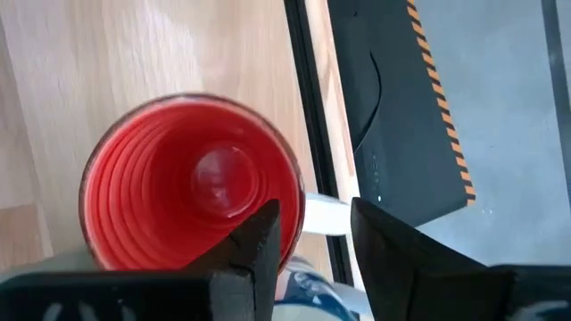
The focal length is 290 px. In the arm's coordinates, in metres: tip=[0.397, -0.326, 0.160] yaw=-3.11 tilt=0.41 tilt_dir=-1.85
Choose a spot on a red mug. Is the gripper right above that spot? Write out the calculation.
Red mug: pixel (157, 194)
Spot straight below the gripper: (313, 207)
Offset right in the picture ≈ -0.076 m
Offset up in the picture ≈ 0.001 m
Picture right, in the arm's axes = (cos(yaw), sin(yaw)) = (cos(-3.11), sin(-3.11)) = (-1.000, -0.032)
Picture up, in the arm's axes = (-sin(yaw), cos(yaw)) = (0.032, -1.000)
Move = offset right × picture right + offset up × picture up = -0.076 × (-1.000, -0.032) + 0.001 × (0.032, -1.000) = (0.076, 0.001) m
Goal = tip + move = (0.397, -0.326) + (0.076, 0.001) = (0.473, -0.325) m
Length of the move = √(0.076² + 0.001²) = 0.076 m
Lined up (within 0.02 m)? 0.076 ≥ 0.02, so no
